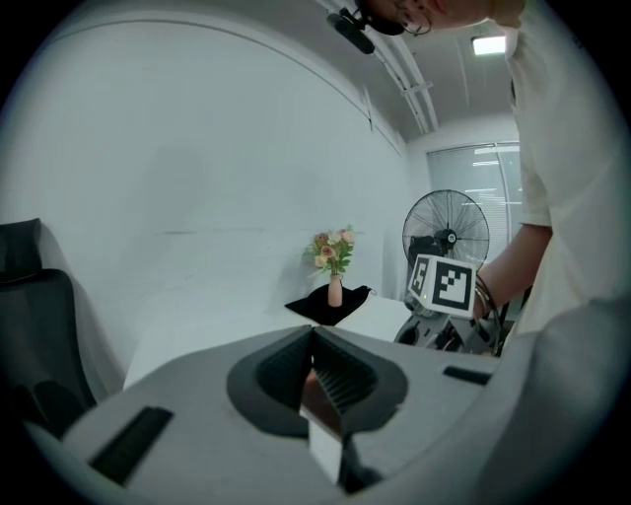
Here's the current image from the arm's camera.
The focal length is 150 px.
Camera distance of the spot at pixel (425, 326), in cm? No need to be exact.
16 cm
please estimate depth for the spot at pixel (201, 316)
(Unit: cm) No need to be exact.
38 cm
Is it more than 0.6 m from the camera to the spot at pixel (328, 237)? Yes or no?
No
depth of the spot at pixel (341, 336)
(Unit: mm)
81 mm
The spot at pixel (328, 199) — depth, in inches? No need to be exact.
29 in
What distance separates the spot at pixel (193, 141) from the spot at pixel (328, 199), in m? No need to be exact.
0.61 m
